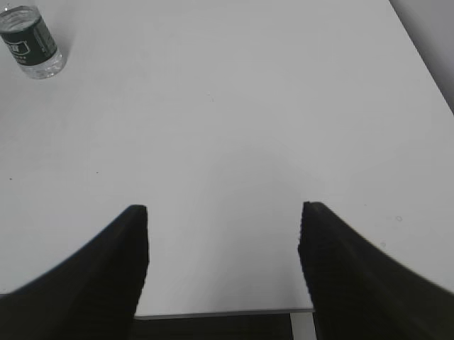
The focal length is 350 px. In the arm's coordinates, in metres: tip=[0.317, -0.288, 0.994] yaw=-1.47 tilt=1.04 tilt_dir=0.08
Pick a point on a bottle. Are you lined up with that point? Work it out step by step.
Bottle: pixel (24, 31)
Where the gripper would land, going straight down: (213, 335)
Error right in the image ~ -0.237 m
Error up in the image ~ 0.333 m
Image right, in the arm's axes = (cos(yaw), sin(yaw)) = (cos(-1.47), sin(-1.47)) = (0.101, -0.995)
Image up, in the arm's axes = (-sin(yaw), cos(yaw)) = (0.995, 0.101)
Move = error right * image right + error up * image up = -0.237 * (0.101, -0.995) + 0.333 * (0.995, 0.101) = (0.307, 0.269) m
New position = tip + move = (0.317, -0.288) + (0.307, 0.269) = (0.624, -0.019) m
Distance to move = sqrt(0.307**2 + 0.269**2) = 0.408 m
Lined up (within 0.02 m)? 0.408 >= 0.02, so no
